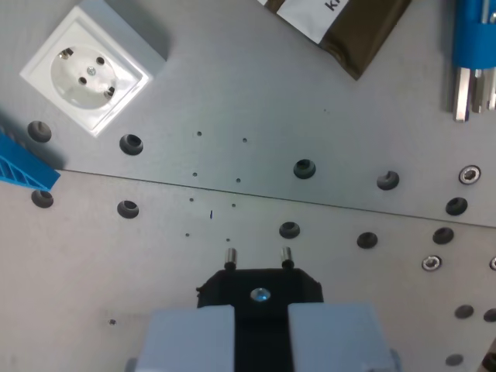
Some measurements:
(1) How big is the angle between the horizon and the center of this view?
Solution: 63°
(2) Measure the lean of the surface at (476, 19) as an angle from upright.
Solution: 54°
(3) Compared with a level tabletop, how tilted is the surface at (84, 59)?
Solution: 20°
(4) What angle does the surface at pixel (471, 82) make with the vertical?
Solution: 66°
